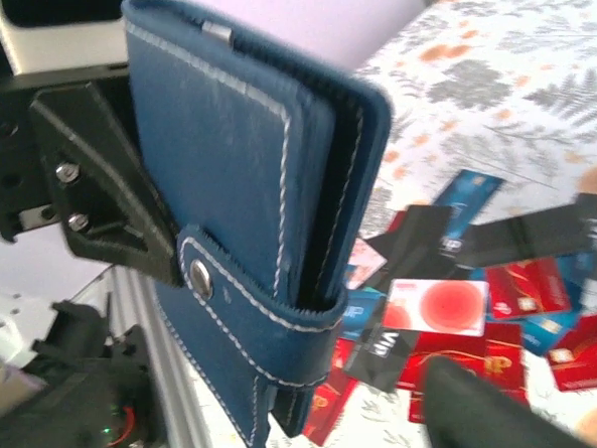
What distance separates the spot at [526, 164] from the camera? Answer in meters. The depth is 0.46 meters.
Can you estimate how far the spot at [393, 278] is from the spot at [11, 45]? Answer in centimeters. roughly 38 centimeters
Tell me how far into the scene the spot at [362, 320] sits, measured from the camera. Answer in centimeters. Its depth is about 43 centimeters.
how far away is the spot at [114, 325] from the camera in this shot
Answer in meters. The depth is 0.65 meters.
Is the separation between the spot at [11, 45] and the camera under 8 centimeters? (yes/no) No
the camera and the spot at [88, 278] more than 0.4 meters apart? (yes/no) Yes
